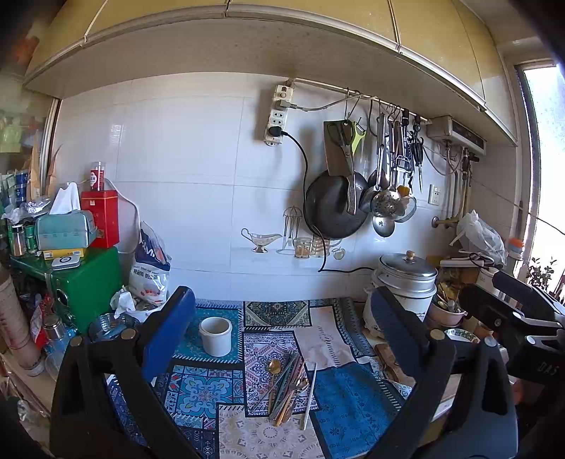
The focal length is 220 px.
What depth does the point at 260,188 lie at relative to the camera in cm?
68.2

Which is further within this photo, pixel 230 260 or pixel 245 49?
pixel 230 260

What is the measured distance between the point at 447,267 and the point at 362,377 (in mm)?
684

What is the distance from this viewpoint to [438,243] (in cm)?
86.5

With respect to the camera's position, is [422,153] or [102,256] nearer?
[102,256]

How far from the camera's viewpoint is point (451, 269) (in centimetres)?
77.7

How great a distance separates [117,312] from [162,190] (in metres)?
0.422

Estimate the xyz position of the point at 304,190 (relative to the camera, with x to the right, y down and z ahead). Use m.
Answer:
(0.072, -0.123, 0.707)

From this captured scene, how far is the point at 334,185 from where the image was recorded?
63.3 cm

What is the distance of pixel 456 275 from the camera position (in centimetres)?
74.9

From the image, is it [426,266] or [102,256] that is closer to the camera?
[102,256]

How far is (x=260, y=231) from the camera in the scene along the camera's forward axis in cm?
71.3

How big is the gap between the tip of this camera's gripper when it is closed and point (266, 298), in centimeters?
68.1

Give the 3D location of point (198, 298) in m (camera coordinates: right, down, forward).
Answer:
(-0.312, 0.260, 0.727)

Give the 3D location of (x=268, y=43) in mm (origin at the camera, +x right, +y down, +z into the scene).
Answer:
(-36, -465, 401)

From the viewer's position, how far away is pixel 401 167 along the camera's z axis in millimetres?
642

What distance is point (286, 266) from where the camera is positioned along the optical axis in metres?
0.754

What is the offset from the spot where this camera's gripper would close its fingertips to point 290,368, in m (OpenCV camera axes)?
(0.020, 0.358, 0.381)

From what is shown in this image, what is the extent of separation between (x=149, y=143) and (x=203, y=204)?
295 mm

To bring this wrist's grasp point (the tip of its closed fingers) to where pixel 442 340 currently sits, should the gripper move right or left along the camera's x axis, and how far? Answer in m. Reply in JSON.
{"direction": "right", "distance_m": 0.061}

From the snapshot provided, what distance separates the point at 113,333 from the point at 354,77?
1.043 m

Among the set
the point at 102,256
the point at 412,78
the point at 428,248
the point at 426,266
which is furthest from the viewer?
the point at 428,248

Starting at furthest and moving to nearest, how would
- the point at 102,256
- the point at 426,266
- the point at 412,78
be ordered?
the point at 426,266, the point at 102,256, the point at 412,78

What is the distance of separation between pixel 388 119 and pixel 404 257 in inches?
19.45

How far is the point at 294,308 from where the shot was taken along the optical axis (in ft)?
2.544

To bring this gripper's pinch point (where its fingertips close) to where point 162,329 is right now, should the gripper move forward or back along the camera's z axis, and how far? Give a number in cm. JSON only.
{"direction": "back", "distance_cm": 5.7}

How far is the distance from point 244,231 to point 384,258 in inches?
19.53
